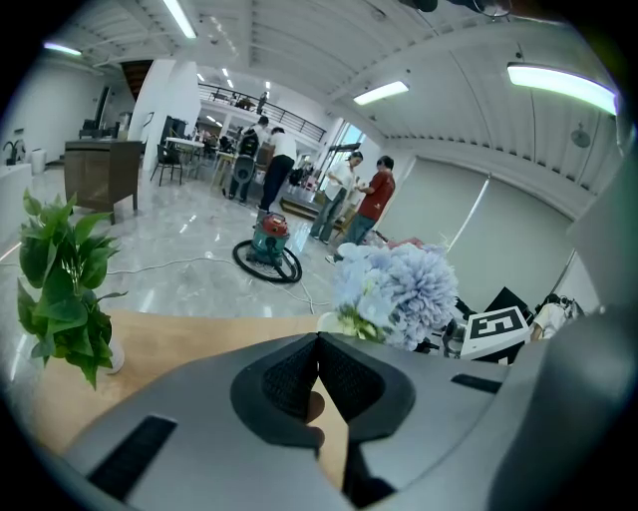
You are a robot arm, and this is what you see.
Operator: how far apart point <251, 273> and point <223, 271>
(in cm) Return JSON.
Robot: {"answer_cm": 23}
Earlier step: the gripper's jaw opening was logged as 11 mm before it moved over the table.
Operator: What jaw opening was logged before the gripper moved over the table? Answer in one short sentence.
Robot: The logged jaw opening was 11 mm.
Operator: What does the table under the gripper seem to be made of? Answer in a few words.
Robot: Light-coloured wood
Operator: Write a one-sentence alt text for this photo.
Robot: A fisheye view past a gripper shows a table with a plant and flowers, and people standing in a bright, open room beyond.
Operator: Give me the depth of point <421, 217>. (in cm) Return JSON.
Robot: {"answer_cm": 260}
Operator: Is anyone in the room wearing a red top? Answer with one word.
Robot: Yes
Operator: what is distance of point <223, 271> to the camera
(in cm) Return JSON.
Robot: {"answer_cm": 108}
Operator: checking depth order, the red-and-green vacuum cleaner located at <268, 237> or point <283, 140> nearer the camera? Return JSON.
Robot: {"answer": "red-and-green vacuum cleaner located at <268, 237>"}
